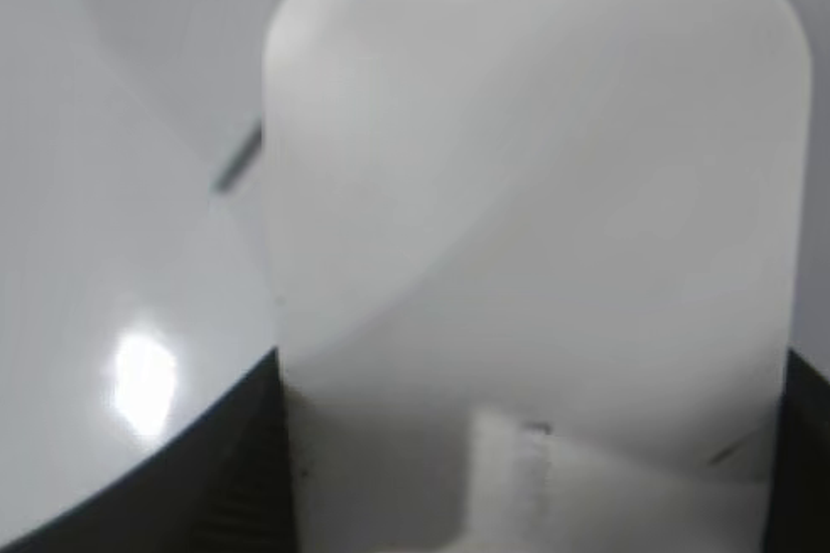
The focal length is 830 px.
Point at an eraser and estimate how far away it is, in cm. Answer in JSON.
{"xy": [532, 196], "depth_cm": 9.2}
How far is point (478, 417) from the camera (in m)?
0.098
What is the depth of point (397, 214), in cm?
9.3
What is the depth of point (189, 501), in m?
0.076
